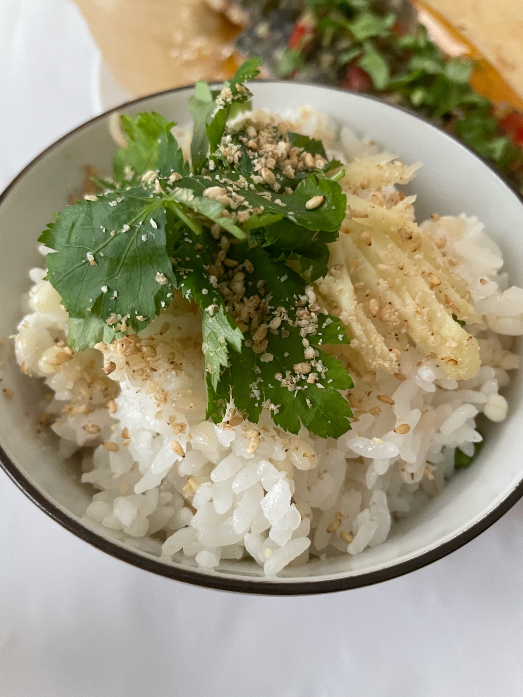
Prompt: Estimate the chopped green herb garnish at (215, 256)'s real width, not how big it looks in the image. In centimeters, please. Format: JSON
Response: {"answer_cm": 7.1}

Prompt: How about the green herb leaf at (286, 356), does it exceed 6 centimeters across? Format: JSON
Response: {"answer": false}

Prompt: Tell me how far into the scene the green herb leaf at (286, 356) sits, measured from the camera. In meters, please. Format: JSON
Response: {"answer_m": 0.155}

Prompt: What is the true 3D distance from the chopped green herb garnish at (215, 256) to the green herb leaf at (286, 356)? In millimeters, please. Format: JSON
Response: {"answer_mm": 23}

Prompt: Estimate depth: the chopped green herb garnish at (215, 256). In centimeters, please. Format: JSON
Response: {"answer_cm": 15.8}

